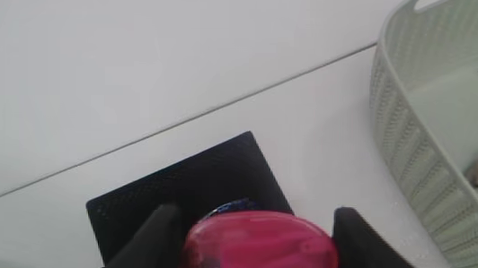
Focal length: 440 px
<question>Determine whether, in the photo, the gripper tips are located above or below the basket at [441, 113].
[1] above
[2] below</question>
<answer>2</answer>
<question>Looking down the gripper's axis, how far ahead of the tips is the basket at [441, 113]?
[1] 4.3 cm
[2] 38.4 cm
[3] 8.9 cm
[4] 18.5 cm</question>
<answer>4</answer>
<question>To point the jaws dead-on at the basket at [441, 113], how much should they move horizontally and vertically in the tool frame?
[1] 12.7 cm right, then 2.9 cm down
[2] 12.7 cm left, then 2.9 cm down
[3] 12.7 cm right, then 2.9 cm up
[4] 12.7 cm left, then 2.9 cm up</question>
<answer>1</answer>
